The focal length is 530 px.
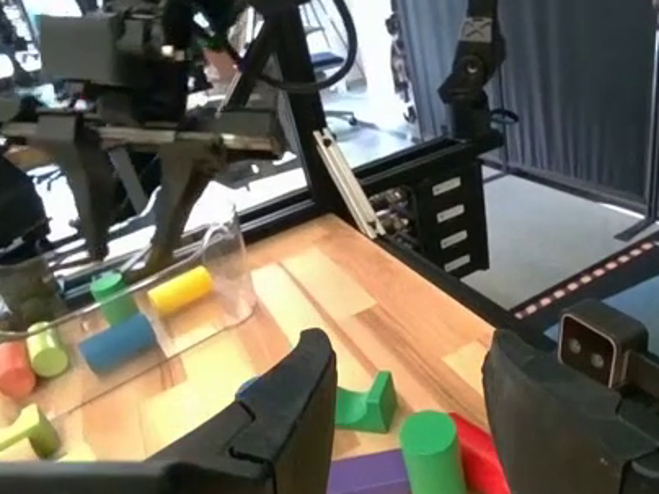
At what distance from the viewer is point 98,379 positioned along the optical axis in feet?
1.524

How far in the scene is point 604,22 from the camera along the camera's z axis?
189.5 centimetres

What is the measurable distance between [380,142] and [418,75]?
477 millimetres

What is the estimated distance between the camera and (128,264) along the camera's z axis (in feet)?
1.953

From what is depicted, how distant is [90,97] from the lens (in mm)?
310

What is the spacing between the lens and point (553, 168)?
243.9cm

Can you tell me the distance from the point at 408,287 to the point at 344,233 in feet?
0.501

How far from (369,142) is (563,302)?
2019 millimetres

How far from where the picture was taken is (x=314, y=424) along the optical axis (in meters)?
0.077

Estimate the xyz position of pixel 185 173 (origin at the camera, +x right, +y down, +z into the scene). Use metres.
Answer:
(-0.088, -0.044, 0.330)

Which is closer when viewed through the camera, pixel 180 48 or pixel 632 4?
pixel 180 48

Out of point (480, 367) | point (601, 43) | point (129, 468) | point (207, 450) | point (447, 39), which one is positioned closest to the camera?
point (129, 468)

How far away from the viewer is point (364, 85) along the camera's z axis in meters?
3.794

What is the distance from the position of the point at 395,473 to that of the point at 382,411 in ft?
0.159

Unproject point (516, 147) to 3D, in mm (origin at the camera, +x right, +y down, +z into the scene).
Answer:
(936, -496, 2612)

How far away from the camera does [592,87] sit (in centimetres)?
205.2

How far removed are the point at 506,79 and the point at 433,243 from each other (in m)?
2.033

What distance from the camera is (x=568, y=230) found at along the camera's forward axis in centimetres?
208.0

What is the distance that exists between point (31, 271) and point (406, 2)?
2.853m

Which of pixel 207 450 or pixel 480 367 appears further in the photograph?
pixel 480 367

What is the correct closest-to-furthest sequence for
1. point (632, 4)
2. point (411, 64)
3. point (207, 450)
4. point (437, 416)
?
point (207, 450) < point (437, 416) < point (632, 4) < point (411, 64)

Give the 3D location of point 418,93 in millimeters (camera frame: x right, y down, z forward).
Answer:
(540, -923, 3202)

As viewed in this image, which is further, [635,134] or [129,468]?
[635,134]
